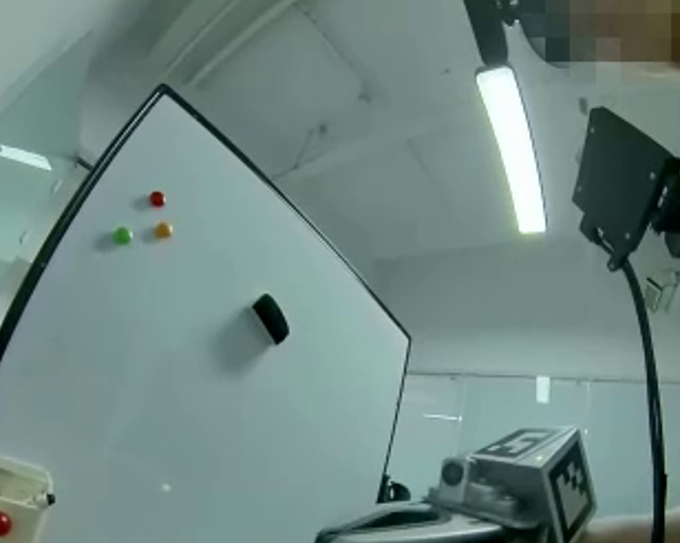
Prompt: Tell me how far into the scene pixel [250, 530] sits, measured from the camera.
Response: About 0.55 m

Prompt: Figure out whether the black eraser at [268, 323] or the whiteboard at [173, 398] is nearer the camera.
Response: The whiteboard

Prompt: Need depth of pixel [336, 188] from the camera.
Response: About 3.53 m

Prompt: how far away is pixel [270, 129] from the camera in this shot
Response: About 3.00 m

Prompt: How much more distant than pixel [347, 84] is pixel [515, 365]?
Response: About 0.58 m

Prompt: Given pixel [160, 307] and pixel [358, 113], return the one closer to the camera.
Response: Pixel [160, 307]

